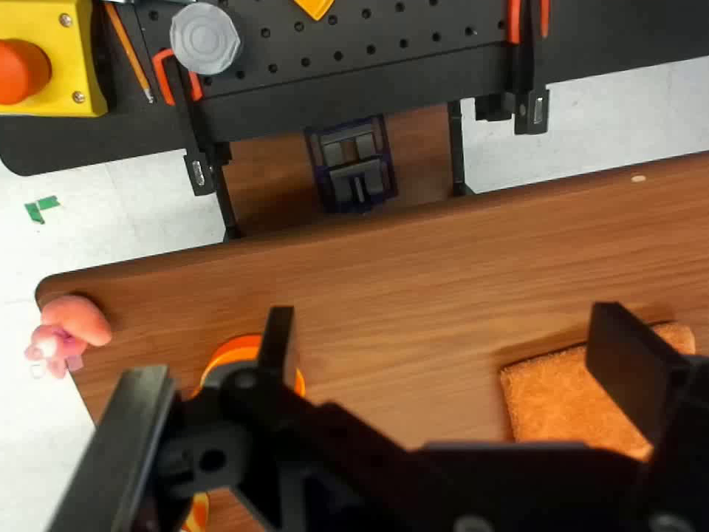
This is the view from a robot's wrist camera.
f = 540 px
**How far is the towel @ (554, 407) from me, looking through this camera? Round it.**
Depth: 0.53 m.

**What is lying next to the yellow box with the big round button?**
A pencil

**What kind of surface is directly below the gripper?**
A brown wood-grain tabletop

**How far away does the spot at (260, 321) sit from the point where this was shot? Round it.**
0.48 m, roughly.

**Compare the depth of the spot at (681, 392) and the spot at (172, 77). Which is farther?**
It's the spot at (172, 77).

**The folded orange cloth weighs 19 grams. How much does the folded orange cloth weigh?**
The folded orange cloth weighs 19 grams.

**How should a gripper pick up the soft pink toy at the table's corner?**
Grip it gently around its body and lift slowly so it doesn't get knocked off the edge.

